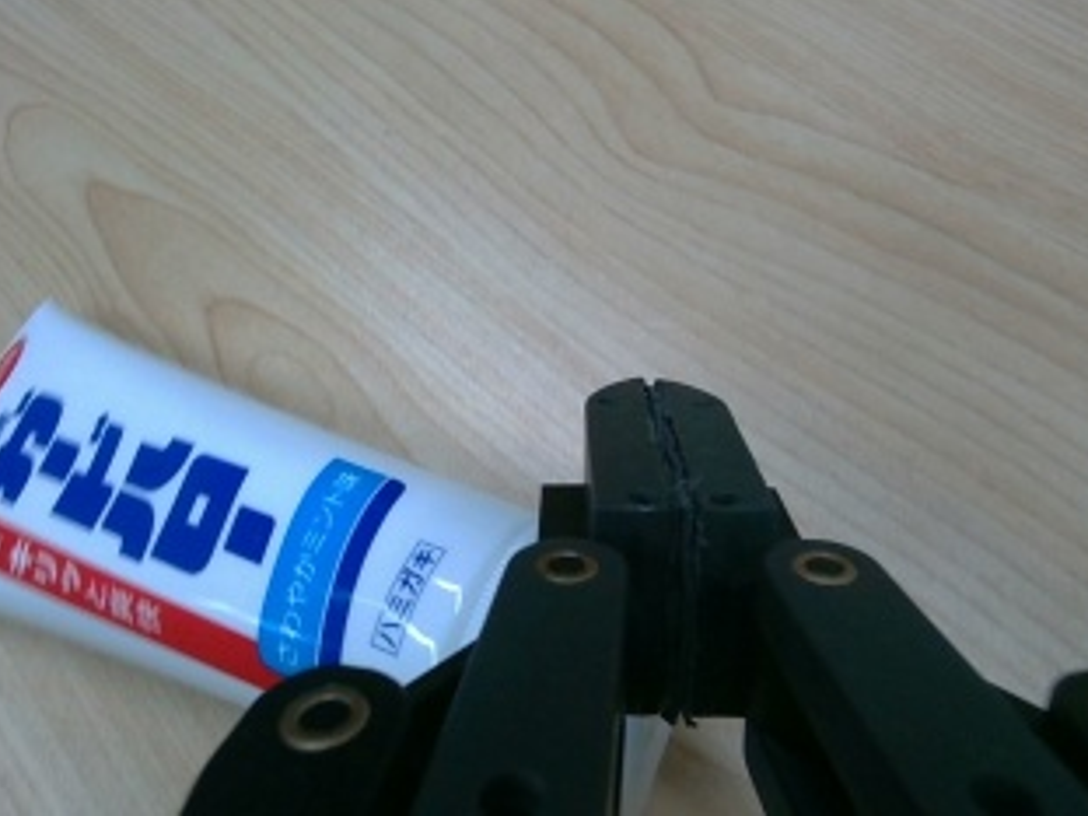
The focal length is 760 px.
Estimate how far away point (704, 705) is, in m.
0.078
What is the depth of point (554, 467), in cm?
14.5
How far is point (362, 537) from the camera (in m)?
0.119
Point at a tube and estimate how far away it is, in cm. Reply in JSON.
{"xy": [176, 509], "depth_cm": 12.5}
